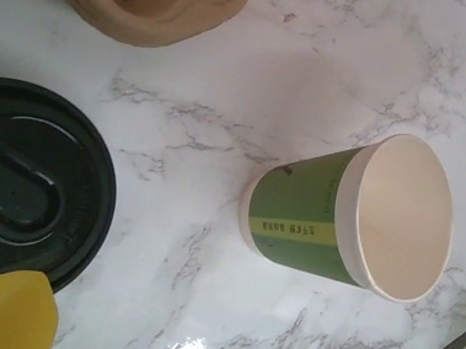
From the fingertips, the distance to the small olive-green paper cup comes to 13.0 cm.
